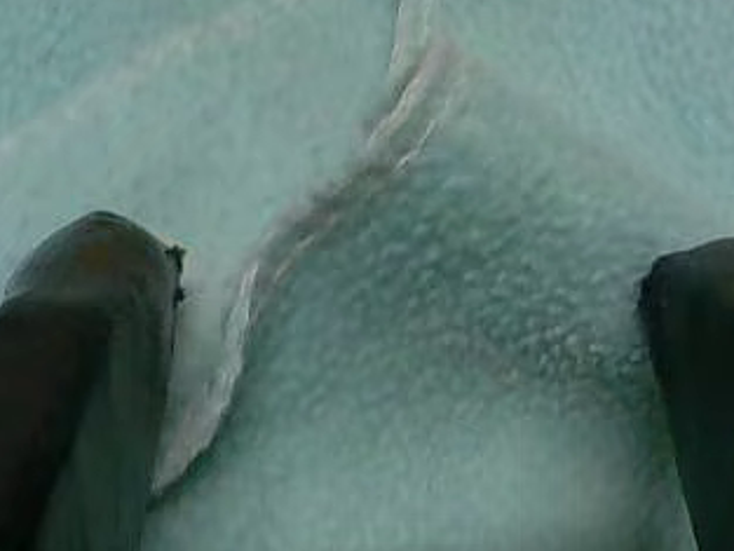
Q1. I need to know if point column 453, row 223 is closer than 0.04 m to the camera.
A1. no

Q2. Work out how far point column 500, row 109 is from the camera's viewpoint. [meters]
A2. The depth is 0.100 m.

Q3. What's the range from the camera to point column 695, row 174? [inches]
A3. The camera is 4.6 in from point column 695, row 174.

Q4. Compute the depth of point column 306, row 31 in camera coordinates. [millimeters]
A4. Somewhere near 130 mm.

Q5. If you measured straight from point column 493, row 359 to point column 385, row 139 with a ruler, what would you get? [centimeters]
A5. Close to 2.7 cm.

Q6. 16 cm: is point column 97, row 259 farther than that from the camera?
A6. no

